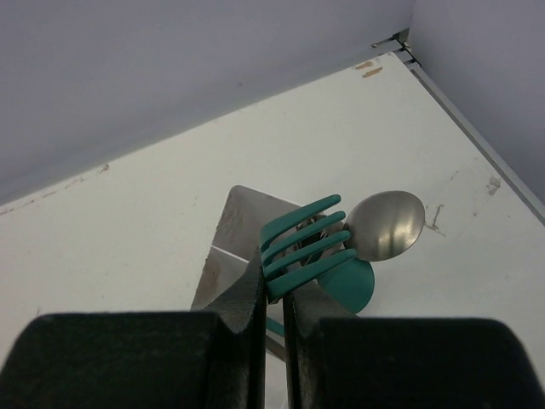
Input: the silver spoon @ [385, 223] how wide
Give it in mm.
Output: 47
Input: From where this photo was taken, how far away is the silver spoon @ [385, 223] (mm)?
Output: 194
